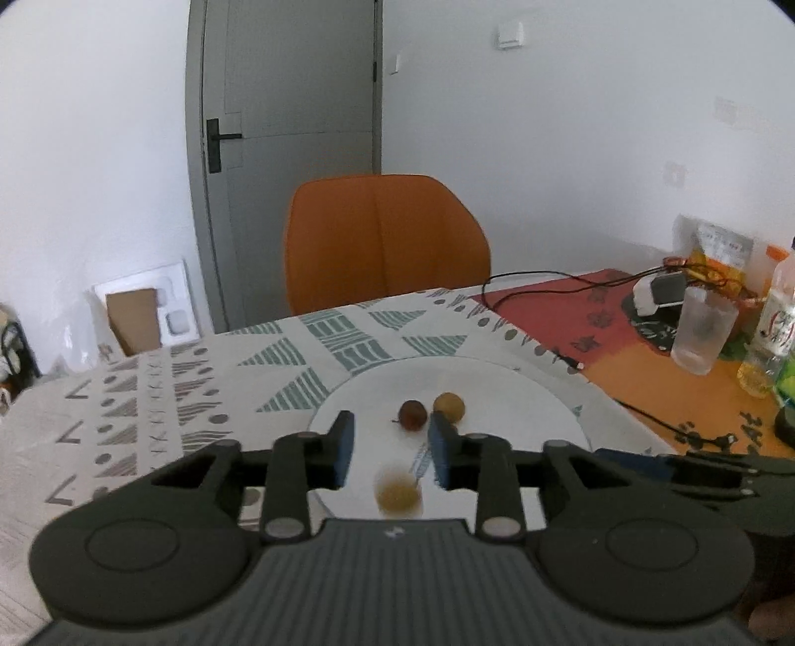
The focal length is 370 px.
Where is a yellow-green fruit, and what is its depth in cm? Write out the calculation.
Location: (456, 409)
Edges: (437, 397), (463, 416)
Apparent span = √((463 − 437)² + (416 − 397)²) = 32 px
True span ≈ 2.7 cm
Distance from the camera = focal length × true span / apparent span = 370 × 2.7 / 32 = 31.2 cm
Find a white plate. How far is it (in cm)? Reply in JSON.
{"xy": [506, 404], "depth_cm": 30.3}
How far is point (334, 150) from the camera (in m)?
1.503
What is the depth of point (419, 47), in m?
1.146
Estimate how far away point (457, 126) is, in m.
1.130
